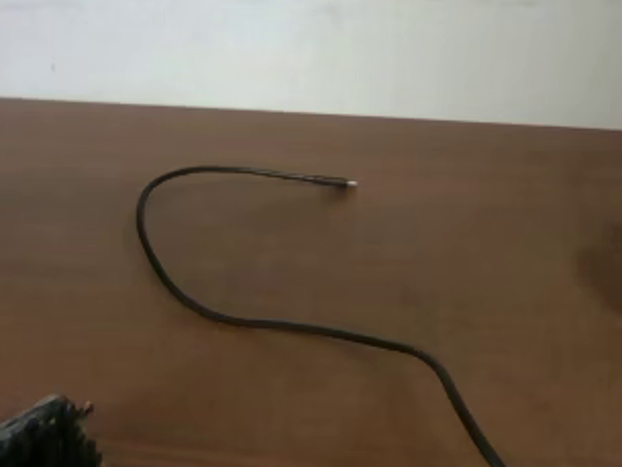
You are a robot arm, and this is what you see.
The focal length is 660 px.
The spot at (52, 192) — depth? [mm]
523 mm

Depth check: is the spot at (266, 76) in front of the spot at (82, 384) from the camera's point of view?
No

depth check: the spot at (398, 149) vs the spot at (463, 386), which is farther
The spot at (398, 149)

